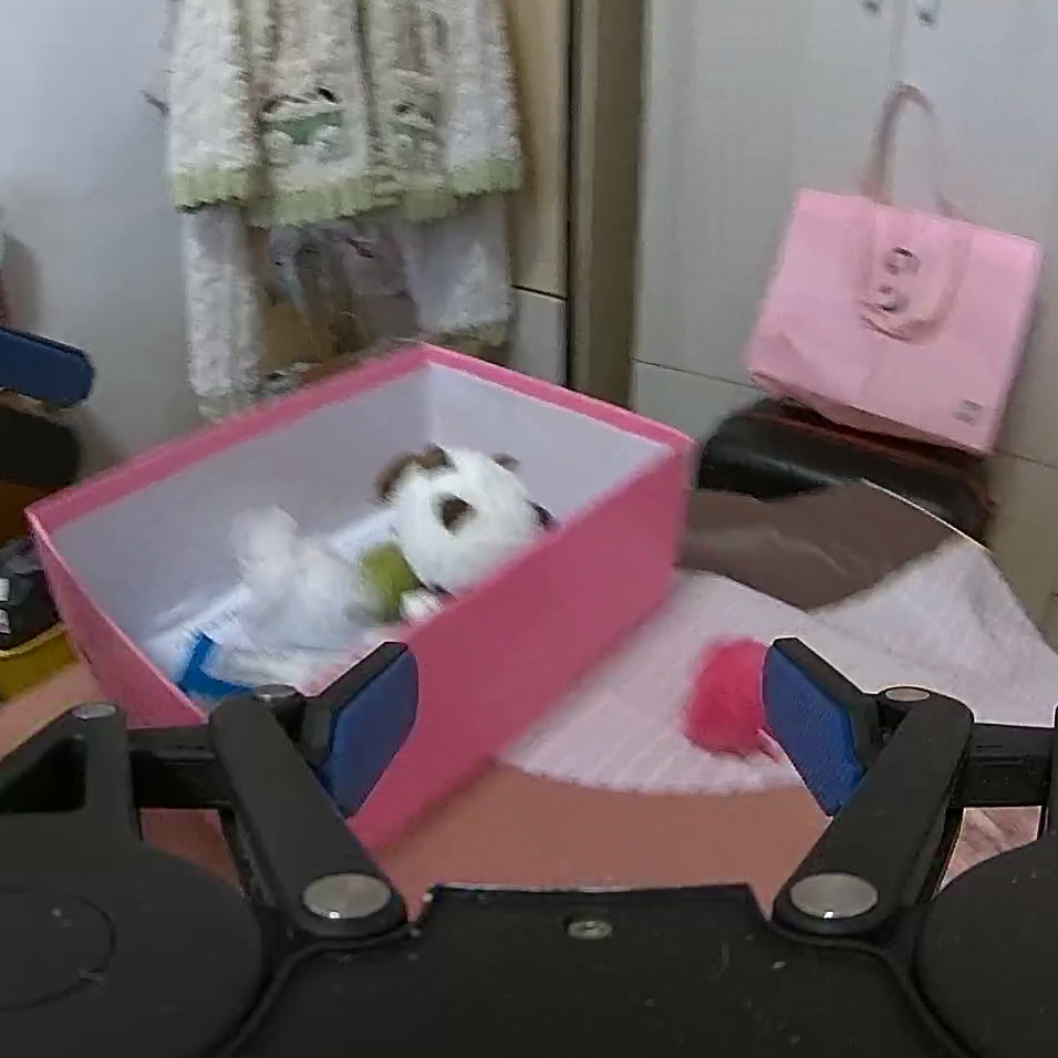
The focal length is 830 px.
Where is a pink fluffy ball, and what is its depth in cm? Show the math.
Position in the image: (725, 696)
Endpoints: (720, 642), (730, 756)
Size in pixels = sqrt((730 - 720)^2 + (756 - 642)^2) = 114 px
Physical size ≈ 5.5 cm
Distance from the camera = focal length * physical size / size in pixels = 830 * 5.5 / 114 = 40.0 cm
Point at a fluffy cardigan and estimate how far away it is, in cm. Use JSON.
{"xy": [343, 21], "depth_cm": 99.2}
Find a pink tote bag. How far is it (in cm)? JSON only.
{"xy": [892, 314], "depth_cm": 89.8}
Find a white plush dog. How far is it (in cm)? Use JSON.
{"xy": [454, 515], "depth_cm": 40.4}
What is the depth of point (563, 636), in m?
0.384
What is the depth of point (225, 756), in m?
0.082
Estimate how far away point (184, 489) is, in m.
0.406
